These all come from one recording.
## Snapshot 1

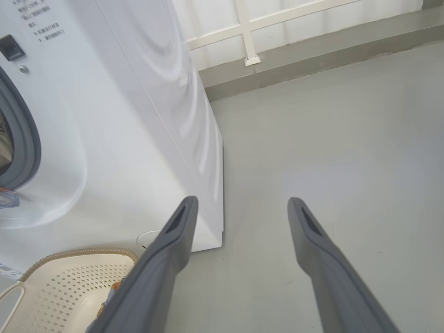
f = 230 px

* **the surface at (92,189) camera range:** 36.1 cm
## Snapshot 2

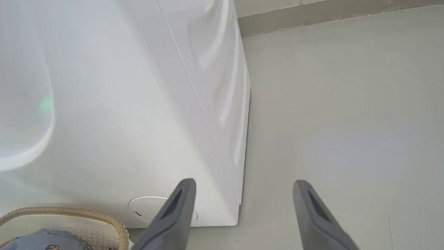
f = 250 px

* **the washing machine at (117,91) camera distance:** 22.4 cm
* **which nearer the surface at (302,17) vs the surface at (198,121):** The surface at (198,121)
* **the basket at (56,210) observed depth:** 38.0 cm
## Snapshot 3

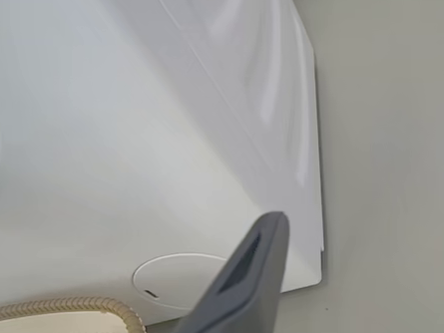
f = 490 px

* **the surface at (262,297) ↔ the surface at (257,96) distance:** 38.0 cm
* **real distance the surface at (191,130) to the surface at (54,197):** 12.4 cm
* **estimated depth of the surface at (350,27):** 77.4 cm
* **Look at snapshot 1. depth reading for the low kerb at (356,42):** 88.7 cm
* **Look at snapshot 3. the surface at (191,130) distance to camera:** 34.5 cm
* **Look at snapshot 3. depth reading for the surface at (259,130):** 43.7 cm
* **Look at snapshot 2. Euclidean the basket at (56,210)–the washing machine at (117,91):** 27.4 cm
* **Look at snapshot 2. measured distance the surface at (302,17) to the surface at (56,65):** 81.7 cm
